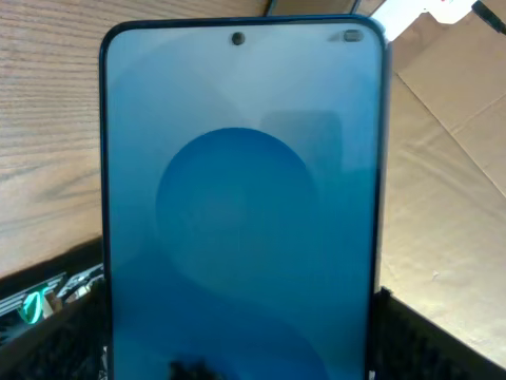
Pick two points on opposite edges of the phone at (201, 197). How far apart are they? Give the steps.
True size ~ 6.8 cm
Endpoints: (102, 197), (381, 197)
Size in pixels = 381 - 102 = 279 px
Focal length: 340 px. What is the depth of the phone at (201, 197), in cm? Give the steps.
Depth = focal length * true size / size in pixels = 340 * 6.8 / 279 = 8.3 cm
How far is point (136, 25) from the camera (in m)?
0.08
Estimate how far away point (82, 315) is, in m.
0.08
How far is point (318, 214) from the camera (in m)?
0.08
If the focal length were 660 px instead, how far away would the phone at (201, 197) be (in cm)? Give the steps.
Depth = focal length * true size / size in pixels = 660 * 6.8 / 279 = 16.1 cm
